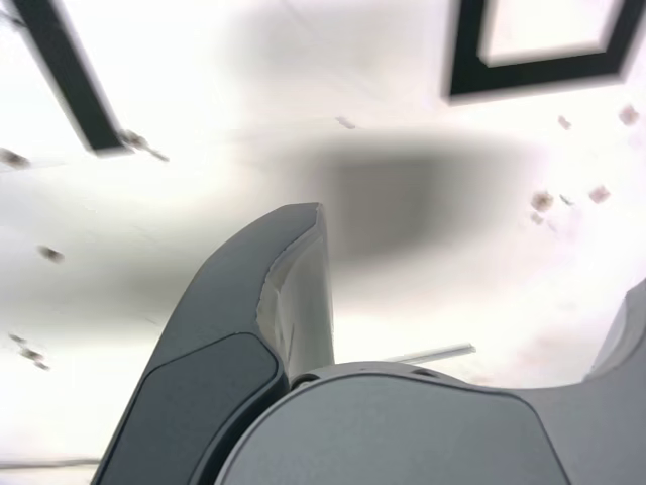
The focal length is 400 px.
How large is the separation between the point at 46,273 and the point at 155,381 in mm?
239

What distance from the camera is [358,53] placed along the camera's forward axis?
0.611 ft

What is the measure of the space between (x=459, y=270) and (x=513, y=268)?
0.043 meters

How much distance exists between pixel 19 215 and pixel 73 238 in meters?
0.029

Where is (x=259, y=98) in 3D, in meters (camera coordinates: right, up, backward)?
(-0.030, 0.072, -0.195)

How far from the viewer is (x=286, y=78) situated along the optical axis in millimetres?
191

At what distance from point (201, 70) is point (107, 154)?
69 mm

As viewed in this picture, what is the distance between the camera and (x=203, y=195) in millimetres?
229

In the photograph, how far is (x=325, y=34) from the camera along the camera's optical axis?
18.0 cm

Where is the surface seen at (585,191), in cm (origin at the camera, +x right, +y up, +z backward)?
(17.4, 3.4, -25.6)

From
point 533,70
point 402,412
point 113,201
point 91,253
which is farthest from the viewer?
point 91,253

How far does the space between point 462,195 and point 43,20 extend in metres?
0.232

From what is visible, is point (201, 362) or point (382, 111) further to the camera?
point (382, 111)

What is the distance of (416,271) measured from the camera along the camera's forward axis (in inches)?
11.40

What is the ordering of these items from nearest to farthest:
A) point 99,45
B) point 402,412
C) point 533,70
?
point 402,412 → point 99,45 → point 533,70

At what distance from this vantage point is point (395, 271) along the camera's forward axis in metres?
0.286

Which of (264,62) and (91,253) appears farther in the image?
(91,253)

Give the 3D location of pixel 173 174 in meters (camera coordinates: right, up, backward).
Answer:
(-0.081, 0.038, -0.218)

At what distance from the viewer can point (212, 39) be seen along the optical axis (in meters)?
0.176

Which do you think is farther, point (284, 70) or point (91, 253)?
point (91, 253)

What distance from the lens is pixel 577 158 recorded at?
238 mm

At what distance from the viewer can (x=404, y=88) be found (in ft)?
0.655

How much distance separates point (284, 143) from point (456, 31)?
100mm
